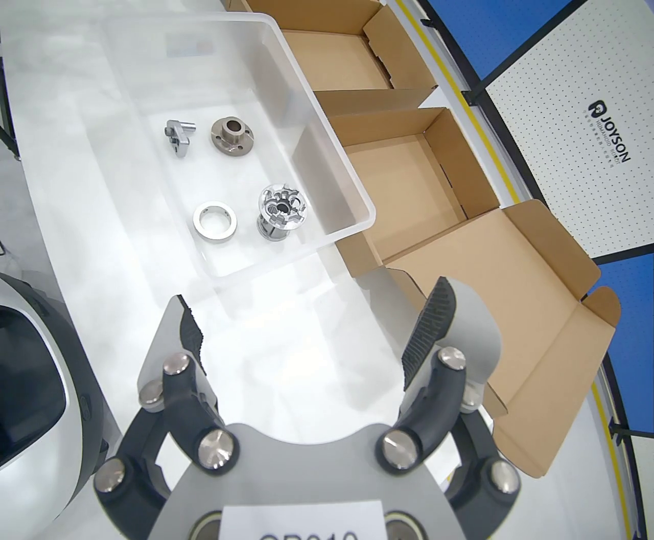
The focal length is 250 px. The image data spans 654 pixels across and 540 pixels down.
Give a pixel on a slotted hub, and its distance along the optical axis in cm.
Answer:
[279,209], 27.9 cm

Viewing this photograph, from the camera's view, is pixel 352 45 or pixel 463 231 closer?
pixel 463 231

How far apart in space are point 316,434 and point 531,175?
6.265 ft

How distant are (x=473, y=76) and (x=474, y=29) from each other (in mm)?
263

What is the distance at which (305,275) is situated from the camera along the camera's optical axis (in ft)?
1.072

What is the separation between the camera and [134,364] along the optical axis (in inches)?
9.29

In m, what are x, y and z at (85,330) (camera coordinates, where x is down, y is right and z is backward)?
(0.058, -0.228, -0.226)

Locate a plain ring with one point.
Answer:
(214,220)

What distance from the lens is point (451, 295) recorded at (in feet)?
0.305

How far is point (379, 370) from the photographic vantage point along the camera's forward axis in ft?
1.100

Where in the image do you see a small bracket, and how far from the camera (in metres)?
(179,136), 0.287 metres

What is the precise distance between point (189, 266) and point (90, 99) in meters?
0.243

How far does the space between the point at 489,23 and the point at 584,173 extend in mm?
1026

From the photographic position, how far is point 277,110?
0.349 m

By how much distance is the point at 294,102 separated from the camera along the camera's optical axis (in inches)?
12.17

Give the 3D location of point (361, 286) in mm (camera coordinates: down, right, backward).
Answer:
(27, 57, -356)

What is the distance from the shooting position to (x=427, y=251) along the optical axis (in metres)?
0.326

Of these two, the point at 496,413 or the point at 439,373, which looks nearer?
the point at 439,373

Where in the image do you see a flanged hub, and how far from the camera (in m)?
[231, 136], 0.311 m

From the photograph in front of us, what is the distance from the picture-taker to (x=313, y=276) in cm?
33.1

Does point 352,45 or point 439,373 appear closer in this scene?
point 439,373
